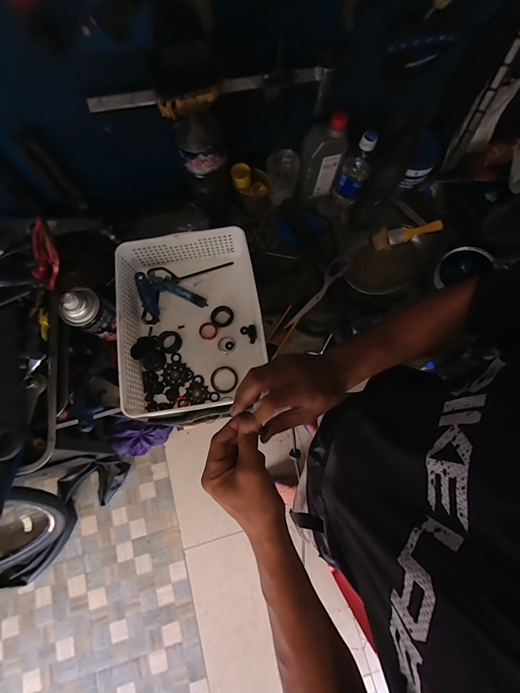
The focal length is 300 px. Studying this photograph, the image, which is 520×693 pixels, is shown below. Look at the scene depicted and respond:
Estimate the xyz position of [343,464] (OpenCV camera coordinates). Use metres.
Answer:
(0.112, 0.158, 0.406)

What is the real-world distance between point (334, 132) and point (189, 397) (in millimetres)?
576

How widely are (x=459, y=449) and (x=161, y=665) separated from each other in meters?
1.540

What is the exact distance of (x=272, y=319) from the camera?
639mm

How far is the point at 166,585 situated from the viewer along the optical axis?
1.221 meters

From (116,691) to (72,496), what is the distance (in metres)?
0.718

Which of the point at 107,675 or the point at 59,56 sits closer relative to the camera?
the point at 59,56

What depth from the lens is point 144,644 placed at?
3.815 ft

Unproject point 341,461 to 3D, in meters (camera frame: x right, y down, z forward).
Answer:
(0.112, 0.158, 0.413)

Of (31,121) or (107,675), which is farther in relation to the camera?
(107,675)

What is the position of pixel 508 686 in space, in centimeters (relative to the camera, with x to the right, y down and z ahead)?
(12.9, 17.7, 15.6)

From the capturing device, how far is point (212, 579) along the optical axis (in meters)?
1.244

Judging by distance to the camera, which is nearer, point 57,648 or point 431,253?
point 431,253

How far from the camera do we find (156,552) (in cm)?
125.9

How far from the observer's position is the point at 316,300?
616 millimetres

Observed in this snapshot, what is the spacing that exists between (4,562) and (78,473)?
0.402 m

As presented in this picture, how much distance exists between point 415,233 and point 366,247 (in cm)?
10.9

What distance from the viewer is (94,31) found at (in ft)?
1.265

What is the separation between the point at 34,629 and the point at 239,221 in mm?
1680

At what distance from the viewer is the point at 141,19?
383mm

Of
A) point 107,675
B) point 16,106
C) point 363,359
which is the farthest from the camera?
point 107,675

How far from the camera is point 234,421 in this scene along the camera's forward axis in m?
0.360

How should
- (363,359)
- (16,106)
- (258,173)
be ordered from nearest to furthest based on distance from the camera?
(363,359) → (16,106) → (258,173)
